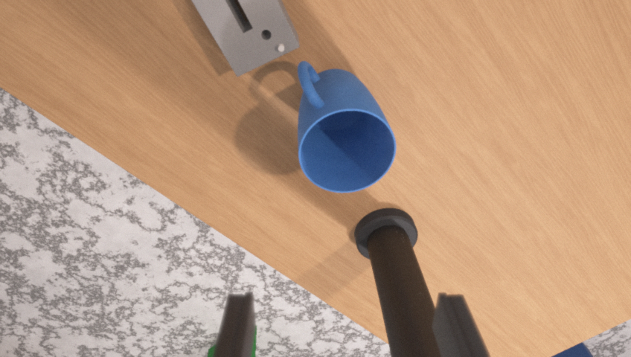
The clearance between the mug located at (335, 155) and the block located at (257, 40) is 0.013 m.
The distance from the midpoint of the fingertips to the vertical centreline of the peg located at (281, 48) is 0.032 m.
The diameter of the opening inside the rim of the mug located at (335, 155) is 0.088 m.
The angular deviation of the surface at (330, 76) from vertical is 6 deg.
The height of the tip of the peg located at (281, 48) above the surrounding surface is 0.006 m.
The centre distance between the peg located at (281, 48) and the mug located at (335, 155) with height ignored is 0.096 m.
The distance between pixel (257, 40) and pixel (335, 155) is 0.148 m.
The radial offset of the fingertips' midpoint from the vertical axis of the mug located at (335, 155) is 0.110 m.
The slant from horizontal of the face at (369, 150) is 87 deg.
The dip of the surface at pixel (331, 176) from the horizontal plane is 89 deg.
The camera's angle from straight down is 35 deg.
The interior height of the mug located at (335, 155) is 0.113 m.
